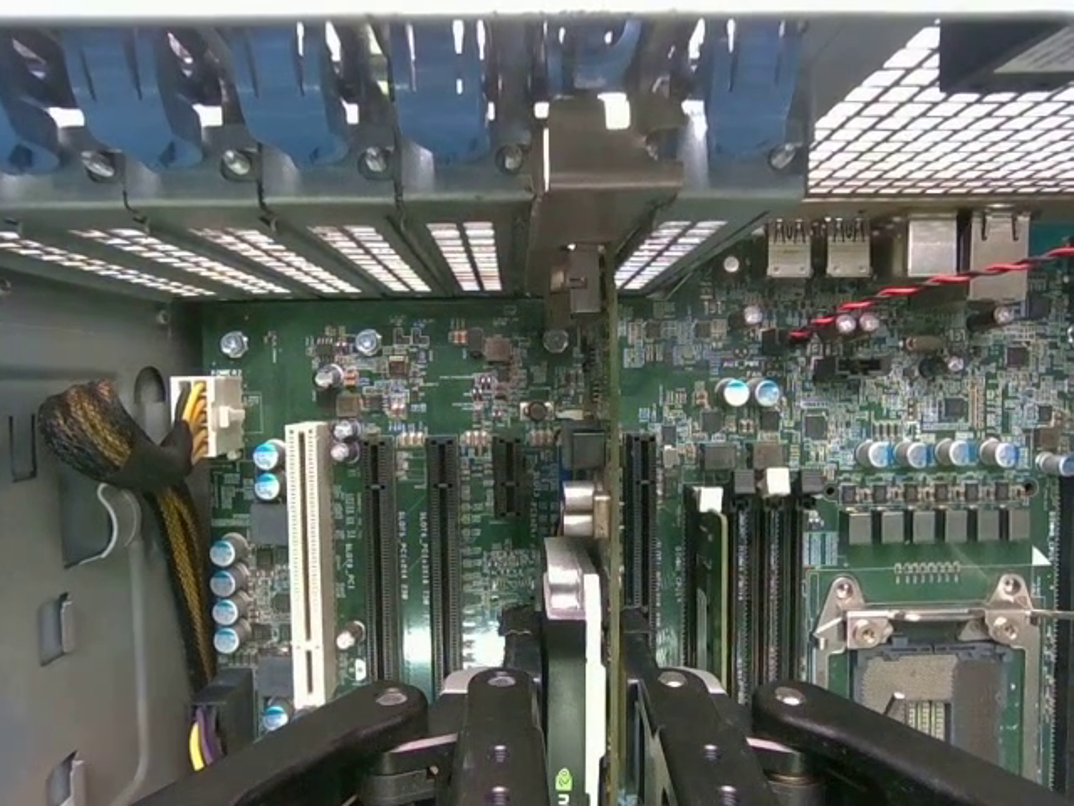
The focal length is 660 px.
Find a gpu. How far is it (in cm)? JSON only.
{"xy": [571, 640], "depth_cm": 12.5}
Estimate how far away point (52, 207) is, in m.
0.099
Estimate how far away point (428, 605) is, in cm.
21.1
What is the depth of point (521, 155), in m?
0.099
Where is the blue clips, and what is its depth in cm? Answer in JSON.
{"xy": [428, 93], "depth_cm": 8.5}
